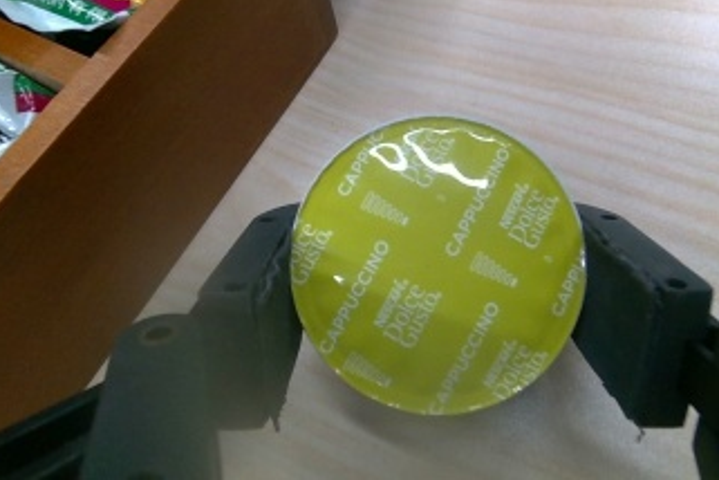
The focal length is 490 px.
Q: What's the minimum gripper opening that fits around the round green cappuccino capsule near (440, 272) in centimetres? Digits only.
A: 4.9
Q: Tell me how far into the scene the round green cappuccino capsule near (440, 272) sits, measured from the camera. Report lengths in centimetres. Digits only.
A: 7.9
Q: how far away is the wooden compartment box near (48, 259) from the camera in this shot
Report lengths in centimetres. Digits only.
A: 9.5
